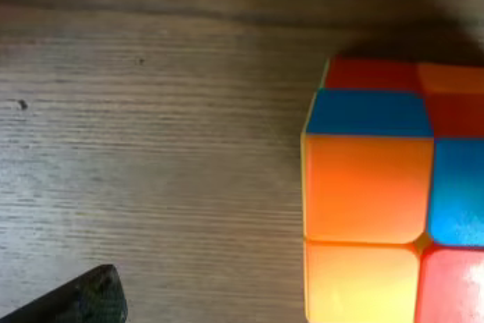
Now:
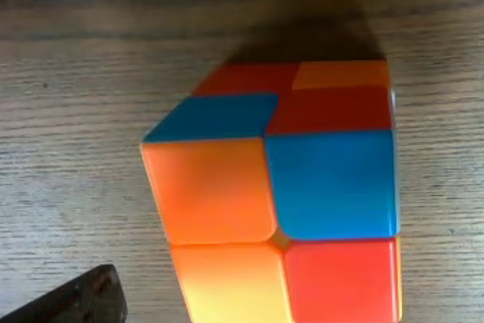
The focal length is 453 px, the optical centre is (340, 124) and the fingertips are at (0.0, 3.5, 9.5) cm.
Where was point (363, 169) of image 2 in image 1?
out of view
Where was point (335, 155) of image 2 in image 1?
out of view
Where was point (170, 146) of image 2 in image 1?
[337, 140]
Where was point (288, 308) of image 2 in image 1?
[413, 312]
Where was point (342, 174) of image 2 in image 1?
out of view
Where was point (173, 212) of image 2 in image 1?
[321, 206]
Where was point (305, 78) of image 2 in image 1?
[433, 81]
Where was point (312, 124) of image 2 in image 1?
[477, 129]
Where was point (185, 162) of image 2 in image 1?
[350, 157]
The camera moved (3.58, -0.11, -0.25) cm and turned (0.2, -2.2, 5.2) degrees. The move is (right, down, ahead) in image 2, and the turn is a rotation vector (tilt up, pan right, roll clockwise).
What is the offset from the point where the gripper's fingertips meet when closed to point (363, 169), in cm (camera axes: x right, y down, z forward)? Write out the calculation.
In image 1: out of view, so can't triangulate
Depth by eye ≈ 8.7 cm
Right of the camera = (x − centre x) × depth ÷ focal length = (363 − 340) × 8.7 ÷ 453 = 0.4 cm
Down from the camera = (y − centre y) × depth ÷ focal length = (169 − 124) × 8.7 ÷ 453 = 0.9 cm
From the fingertips = (right, down, depth) − fingertips = (0.4, 0.9, 8.7) − (0.0, 3.5, 9.5) = (0.4, -2.6, -0.8) cm
Between the fingers? no
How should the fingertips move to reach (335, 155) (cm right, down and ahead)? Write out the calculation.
In image 1: out of view, so can't triangulate
Depth by eye ≈ 8.7 cm
Right of the camera = (x − centre x) × depth ÷ focal length = (335 − 340) × 8.7 ÷ 453 = -0.1 cm
Down from the camera = (y − centre y) × depth ÷ focal length = (155 − 124) × 8.7 ÷ 453 = 0.6 cm
From the fingertips = (right, down, depth) − fingertips = (-0.1, 0.6, 8.7) − (0.0, 3.5, 9.5) = (-0.1, -2.9, -0.8) cm
Between the fingers? no
